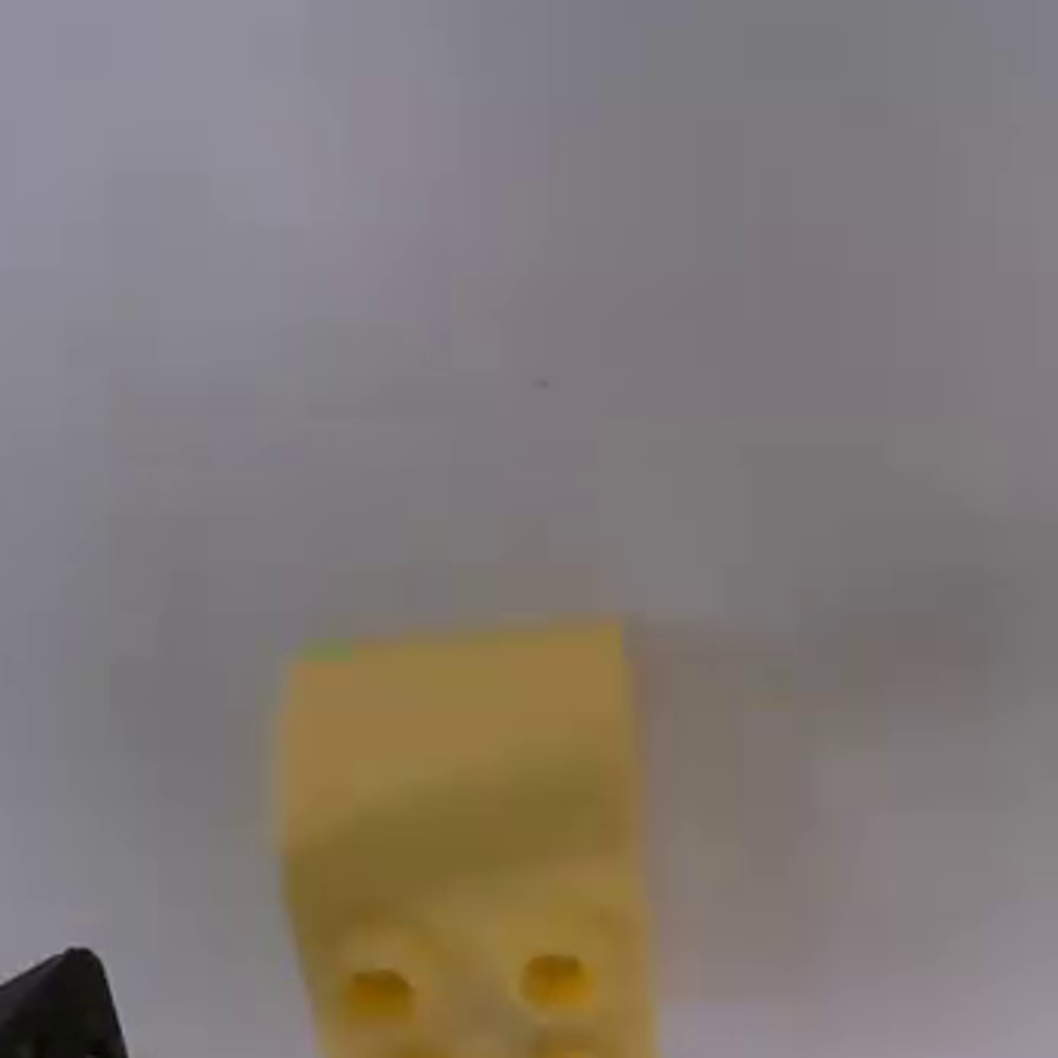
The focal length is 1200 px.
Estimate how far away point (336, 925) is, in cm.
9.9
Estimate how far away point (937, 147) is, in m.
0.10
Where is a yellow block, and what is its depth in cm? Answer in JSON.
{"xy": [458, 873], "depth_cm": 9.8}
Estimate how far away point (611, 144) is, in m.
0.10
